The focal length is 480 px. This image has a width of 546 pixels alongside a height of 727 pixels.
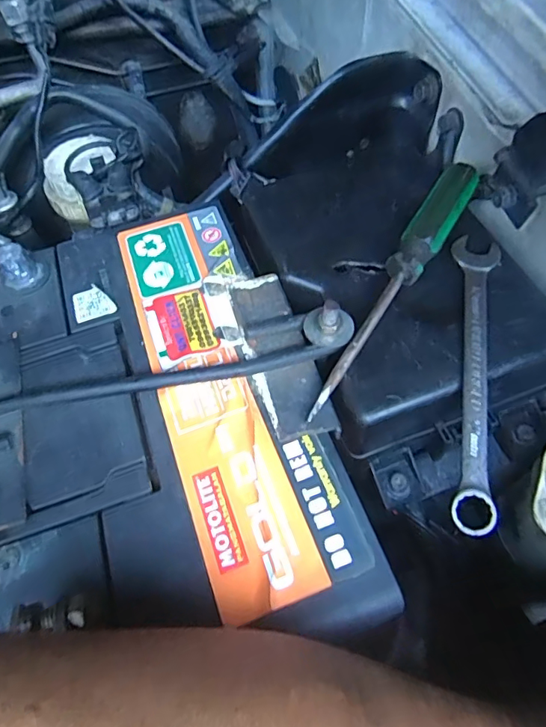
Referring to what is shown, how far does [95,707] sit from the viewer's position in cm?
10.7

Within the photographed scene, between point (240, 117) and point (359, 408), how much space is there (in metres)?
0.475

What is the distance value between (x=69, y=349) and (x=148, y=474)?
0.287 ft

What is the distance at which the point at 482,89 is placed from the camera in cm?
29.1

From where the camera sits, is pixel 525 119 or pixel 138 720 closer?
pixel 138 720

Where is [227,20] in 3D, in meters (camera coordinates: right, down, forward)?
(-0.052, -0.393, 0.540)

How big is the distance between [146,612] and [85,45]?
0.565 metres

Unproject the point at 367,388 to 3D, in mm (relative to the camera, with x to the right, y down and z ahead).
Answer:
(45, 12, 234)

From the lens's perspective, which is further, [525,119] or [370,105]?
[370,105]

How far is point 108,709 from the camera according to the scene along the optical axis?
0.108 m

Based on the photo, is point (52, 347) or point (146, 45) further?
point (146, 45)

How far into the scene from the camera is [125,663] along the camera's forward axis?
0.402 feet

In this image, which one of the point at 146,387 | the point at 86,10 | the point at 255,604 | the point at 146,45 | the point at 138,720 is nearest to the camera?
the point at 138,720

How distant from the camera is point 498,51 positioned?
0.302 metres

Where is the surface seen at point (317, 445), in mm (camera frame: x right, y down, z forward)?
(20, 37, 226)

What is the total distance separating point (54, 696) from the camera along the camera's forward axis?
0.346 feet

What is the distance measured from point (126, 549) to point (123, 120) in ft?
1.402

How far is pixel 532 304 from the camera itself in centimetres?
25.5

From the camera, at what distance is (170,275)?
283 mm

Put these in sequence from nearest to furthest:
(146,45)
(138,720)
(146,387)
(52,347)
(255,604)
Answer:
(138,720), (255,604), (146,387), (52,347), (146,45)

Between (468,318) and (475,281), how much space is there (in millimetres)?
24

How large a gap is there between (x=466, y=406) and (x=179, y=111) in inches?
22.60

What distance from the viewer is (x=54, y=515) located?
0.214m
